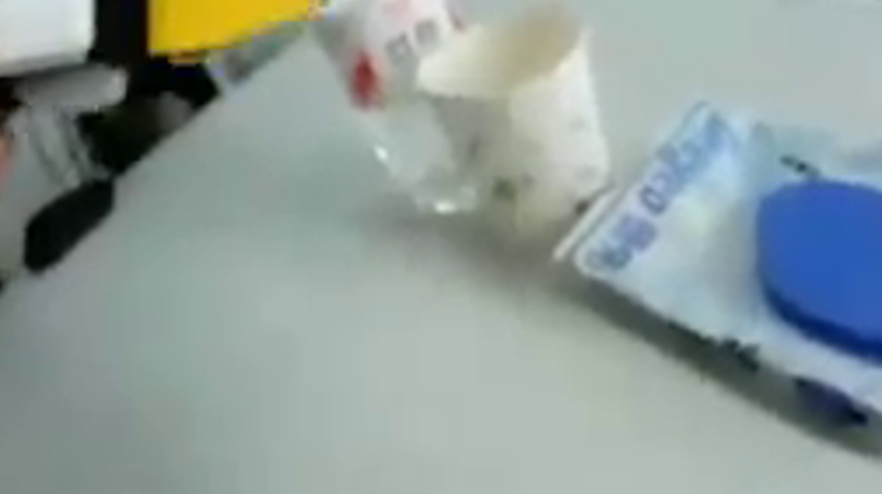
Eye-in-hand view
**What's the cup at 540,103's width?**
About 2.1 inches across.

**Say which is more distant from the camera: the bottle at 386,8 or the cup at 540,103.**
The farther one is the bottle.

